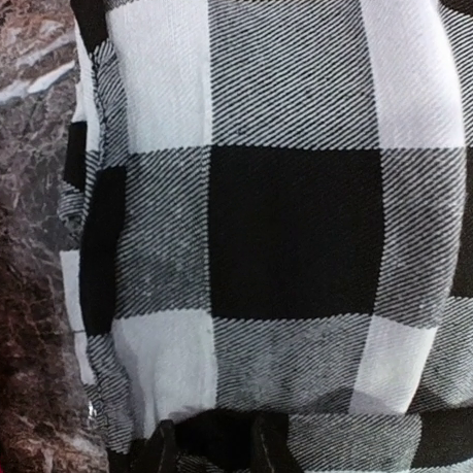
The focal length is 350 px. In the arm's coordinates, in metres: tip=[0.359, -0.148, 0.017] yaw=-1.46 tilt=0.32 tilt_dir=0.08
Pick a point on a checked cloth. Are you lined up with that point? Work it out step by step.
Checked cloth: pixel (298, 234)
Where the gripper would land: (215, 432)
Error right in the image ~ 0.019 m
Error up in the image ~ 0.057 m
Image right, in the arm's axes = (cos(yaw), sin(yaw)) = (cos(-1.46), sin(-1.46)) = (0.111, -0.994)
Image up, in the arm's axes = (-sin(yaw), cos(yaw)) = (0.994, 0.111)
Move = error right * image right + error up * image up = 0.019 * (0.111, -0.994) + 0.057 * (0.994, 0.111) = (0.059, -0.013) m
New position = tip + move = (0.359, -0.148) + (0.059, -0.013) = (0.418, -0.161) m
Distance to move = sqrt(0.059**2 + (-0.013)**2) = 0.060 m
Lined up (within 0.02 m)? 0.060 >= 0.02, so no
